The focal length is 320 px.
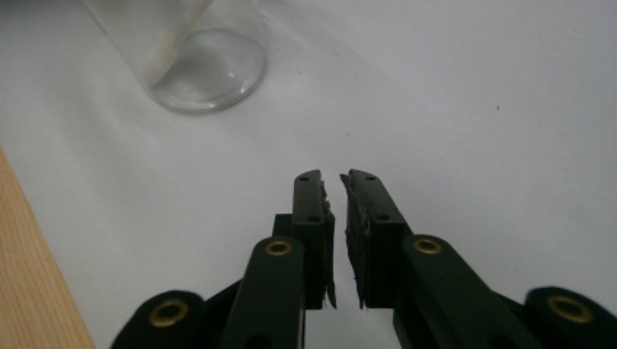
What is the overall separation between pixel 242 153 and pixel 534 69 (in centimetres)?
18.1

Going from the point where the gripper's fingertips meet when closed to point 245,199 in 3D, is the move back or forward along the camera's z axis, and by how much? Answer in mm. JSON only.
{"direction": "forward", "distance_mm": 43}

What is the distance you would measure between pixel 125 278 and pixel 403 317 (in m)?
0.12

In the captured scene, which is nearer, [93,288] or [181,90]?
[93,288]

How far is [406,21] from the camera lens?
21.4cm

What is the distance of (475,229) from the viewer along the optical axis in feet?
0.47

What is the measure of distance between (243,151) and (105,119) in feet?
0.29

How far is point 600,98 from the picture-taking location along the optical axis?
178 millimetres

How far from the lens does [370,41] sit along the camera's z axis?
206mm

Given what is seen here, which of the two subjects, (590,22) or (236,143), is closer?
(236,143)

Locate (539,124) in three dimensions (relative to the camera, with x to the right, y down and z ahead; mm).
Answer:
(126, -27, 171)

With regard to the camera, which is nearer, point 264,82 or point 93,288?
point 93,288

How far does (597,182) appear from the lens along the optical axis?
0.15 meters

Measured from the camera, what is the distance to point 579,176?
0.15 meters

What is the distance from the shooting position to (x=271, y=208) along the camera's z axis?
153mm

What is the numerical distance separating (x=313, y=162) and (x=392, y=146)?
1.68 inches

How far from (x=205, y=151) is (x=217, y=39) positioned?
8.7 centimetres

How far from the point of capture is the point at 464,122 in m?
0.17

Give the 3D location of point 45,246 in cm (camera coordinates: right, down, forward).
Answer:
(-12.4, 3.4, 14.8)

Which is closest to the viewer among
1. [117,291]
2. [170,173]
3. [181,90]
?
[117,291]

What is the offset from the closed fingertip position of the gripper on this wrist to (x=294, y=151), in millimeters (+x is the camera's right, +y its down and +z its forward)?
(-16, -18, 55)

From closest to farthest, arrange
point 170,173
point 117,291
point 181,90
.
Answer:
point 117,291 → point 170,173 → point 181,90

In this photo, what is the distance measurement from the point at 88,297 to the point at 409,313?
0.453 ft

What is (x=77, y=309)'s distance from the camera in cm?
13.4

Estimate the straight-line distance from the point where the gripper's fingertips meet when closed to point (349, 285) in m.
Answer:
0.05

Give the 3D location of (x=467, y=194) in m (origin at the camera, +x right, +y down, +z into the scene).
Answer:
(0.077, 0.010, 0.153)

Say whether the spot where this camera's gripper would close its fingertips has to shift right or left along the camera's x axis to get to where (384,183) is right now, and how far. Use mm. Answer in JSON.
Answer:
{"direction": "right", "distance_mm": 29}
